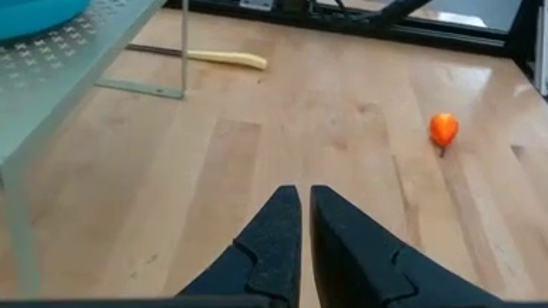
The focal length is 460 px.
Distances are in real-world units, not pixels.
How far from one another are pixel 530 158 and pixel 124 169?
432mm

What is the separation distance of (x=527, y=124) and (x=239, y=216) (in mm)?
402

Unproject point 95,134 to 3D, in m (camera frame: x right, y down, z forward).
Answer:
(-0.177, -0.020, 0.449)

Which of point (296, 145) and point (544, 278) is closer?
point (544, 278)

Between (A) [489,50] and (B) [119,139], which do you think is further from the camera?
(A) [489,50]

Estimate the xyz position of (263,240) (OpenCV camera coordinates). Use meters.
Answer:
(-0.002, 0.014, 0.077)

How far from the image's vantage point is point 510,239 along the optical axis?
16.16 inches

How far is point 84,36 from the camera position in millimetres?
281

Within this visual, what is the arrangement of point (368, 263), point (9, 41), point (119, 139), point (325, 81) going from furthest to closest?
point (325, 81) → point (119, 139) → point (9, 41) → point (368, 263)

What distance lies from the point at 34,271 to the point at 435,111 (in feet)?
1.569

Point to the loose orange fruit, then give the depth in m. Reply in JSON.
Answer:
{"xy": [443, 127], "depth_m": 0.500}

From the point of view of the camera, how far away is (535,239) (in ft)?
1.361

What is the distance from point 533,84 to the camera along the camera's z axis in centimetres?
67.1

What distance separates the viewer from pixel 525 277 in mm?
379

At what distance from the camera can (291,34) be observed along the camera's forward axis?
0.700 metres

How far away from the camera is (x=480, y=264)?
1.258 ft

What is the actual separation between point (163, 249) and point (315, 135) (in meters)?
0.214

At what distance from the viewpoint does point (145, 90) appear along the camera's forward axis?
52.0 centimetres
